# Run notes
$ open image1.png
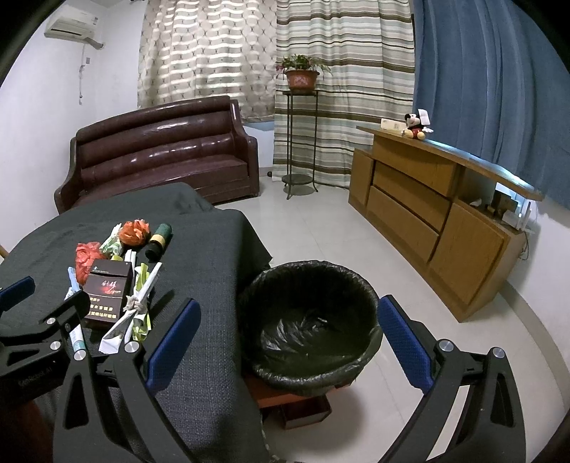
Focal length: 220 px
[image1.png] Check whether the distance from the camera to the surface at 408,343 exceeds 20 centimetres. Nope
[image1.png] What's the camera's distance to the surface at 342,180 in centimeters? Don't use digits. Two hundred four centimetres
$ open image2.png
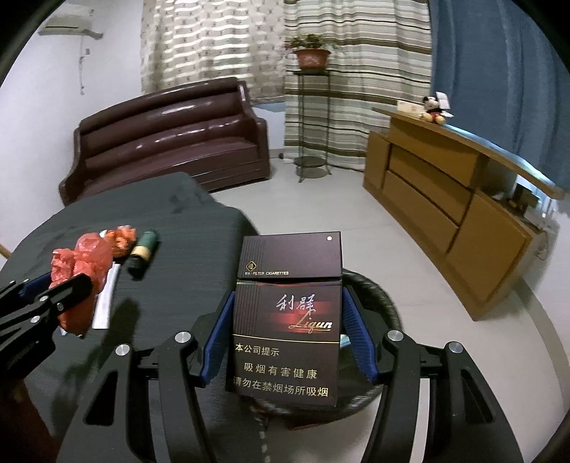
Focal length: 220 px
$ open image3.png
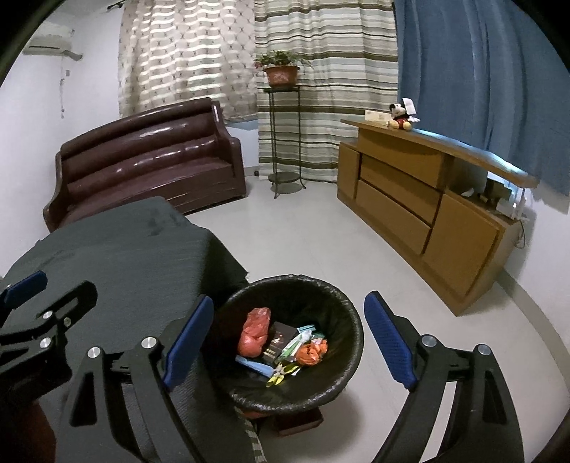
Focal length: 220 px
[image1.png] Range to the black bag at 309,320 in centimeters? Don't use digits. Forty-four centimetres
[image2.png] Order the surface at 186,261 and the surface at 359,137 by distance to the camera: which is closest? The surface at 186,261
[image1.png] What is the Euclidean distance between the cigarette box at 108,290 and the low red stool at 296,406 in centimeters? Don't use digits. Forty-nine centimetres
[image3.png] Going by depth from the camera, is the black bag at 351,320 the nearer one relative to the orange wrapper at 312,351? Yep
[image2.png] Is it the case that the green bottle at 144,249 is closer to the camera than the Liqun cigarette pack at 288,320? Nope
